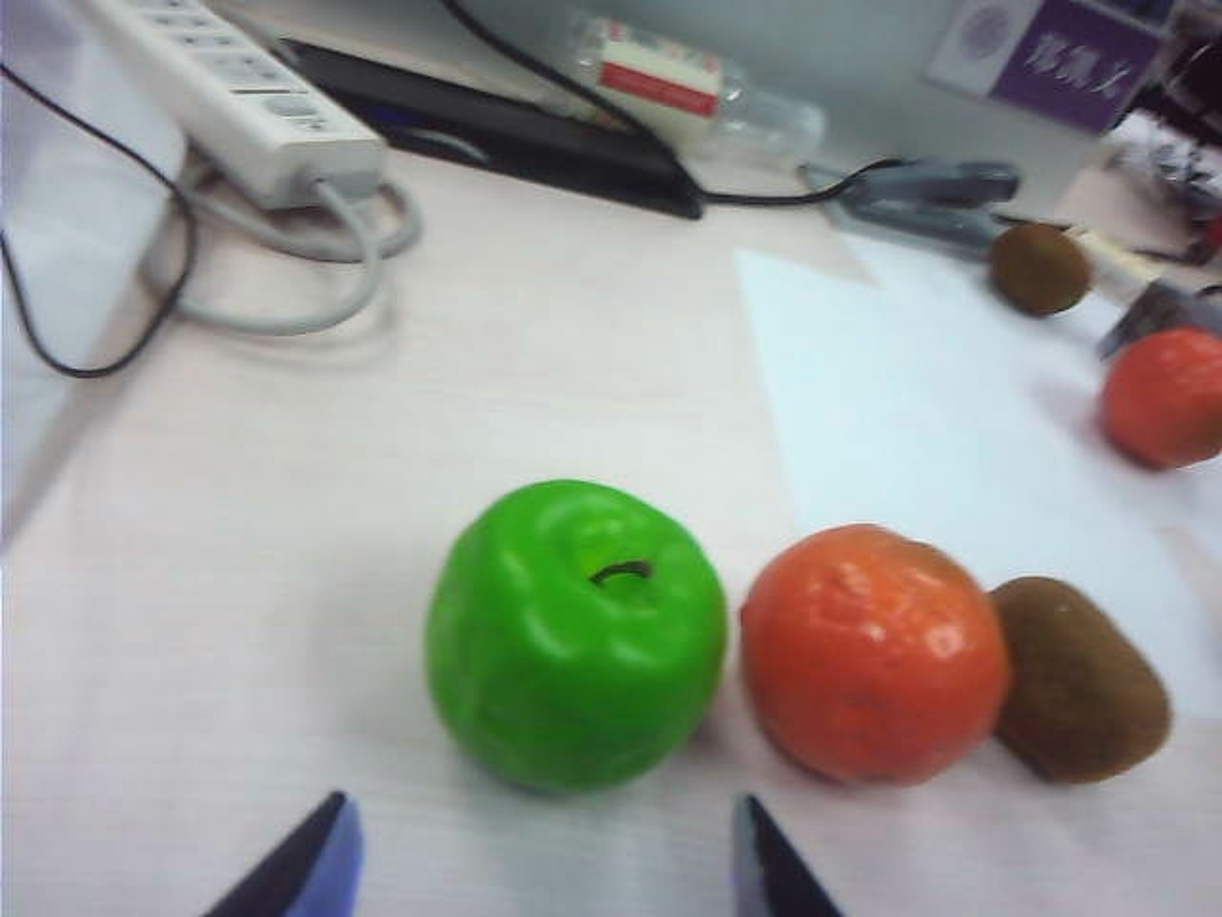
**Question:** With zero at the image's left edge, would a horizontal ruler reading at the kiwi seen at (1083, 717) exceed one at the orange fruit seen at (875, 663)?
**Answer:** yes

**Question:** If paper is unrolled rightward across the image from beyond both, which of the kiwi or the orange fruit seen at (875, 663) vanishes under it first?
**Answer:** the orange fruit

